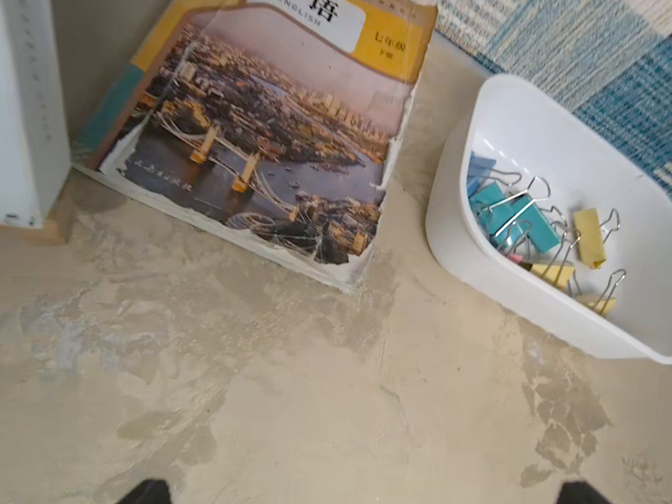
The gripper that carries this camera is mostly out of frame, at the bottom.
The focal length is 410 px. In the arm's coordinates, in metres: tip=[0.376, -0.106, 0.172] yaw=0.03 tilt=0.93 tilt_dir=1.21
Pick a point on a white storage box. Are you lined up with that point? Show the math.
White storage box: pixel (517, 128)
Spot straight below the gripper: (240, 465)
Gap right in the image ≈ 0.193 m
Gap up in the image ≈ 0.241 m
Image right, in the arm's axes = (cos(yaw), sin(yaw)) = (cos(0.03), sin(0.03)) = (1.000, 0.030)
Image up, in the arm's axes = (-sin(yaw), cos(yaw)) = (-0.030, 1.000)
Move = gap right × image right + gap up × image up = 0.193 × (1.000, 0.030) + 0.241 × (-0.030, 1.000) = (0.186, 0.247) m
Goal = tip + move = (0.376, -0.106) + (0.186, 0.247) = (0.562, 0.141) m
Distance to move = √(0.186² + 0.247²) = 0.309 m
Lined up (within 0.02 m)? 0.309 ≥ 0.02, so no
